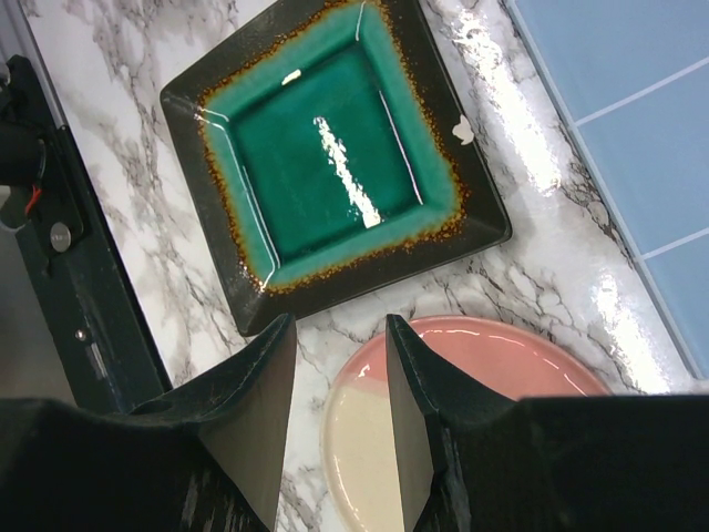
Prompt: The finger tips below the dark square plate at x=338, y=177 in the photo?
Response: Yes.

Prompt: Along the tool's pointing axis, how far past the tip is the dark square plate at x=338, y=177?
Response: About 161 millimeters, forward only.

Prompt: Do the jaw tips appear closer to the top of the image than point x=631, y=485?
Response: Yes.

